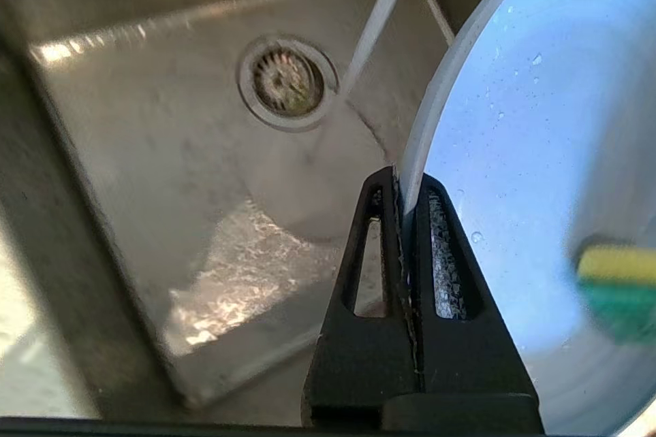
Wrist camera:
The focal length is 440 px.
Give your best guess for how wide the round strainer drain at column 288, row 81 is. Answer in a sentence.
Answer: I'd say 0.107 meters.
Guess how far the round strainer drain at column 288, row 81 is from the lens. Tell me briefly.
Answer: 0.516 meters or so.
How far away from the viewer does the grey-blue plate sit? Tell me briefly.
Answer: About 0.177 meters from the camera.
